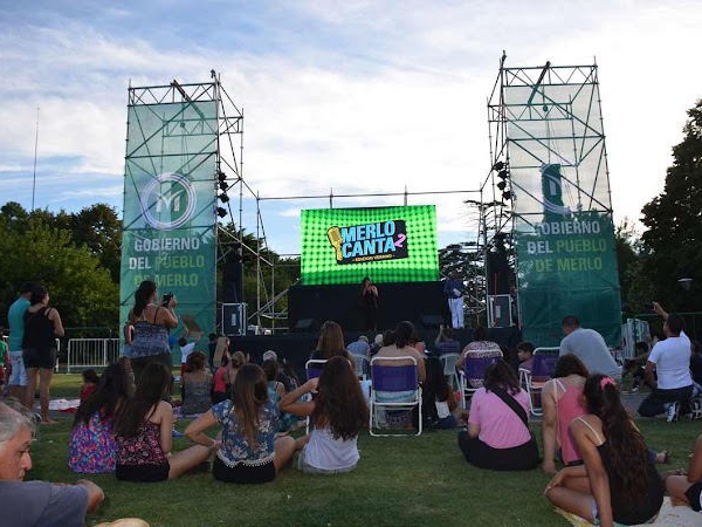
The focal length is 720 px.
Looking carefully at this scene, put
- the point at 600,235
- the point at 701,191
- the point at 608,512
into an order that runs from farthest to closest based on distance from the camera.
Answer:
the point at 701,191, the point at 600,235, the point at 608,512

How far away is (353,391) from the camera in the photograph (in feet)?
16.3

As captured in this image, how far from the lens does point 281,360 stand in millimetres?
13782

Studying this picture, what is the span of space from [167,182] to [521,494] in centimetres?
1441

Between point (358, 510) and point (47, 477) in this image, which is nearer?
point (358, 510)

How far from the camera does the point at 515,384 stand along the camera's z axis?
5.35 metres

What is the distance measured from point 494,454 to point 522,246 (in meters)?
11.6

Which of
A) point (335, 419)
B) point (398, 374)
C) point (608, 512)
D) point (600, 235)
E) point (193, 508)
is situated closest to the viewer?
point (608, 512)

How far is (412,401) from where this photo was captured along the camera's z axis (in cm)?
717

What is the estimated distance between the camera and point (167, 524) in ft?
12.4

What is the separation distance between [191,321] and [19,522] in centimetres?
1451

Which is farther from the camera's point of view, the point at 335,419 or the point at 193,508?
the point at 335,419

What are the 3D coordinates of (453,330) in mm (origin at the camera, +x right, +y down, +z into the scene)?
(1977, 1299, 13774)

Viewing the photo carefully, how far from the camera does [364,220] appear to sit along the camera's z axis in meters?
18.2

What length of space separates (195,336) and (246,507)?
40.7 feet

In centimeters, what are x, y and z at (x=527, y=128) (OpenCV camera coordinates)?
(413, -317, 1670)

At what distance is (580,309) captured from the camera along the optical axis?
52.1 feet

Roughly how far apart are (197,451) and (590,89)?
48.1 ft

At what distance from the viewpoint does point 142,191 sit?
1735 cm

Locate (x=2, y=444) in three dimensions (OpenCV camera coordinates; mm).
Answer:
(-1064, 553, 2205)

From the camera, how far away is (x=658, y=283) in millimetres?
27915

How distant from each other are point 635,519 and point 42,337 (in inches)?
249
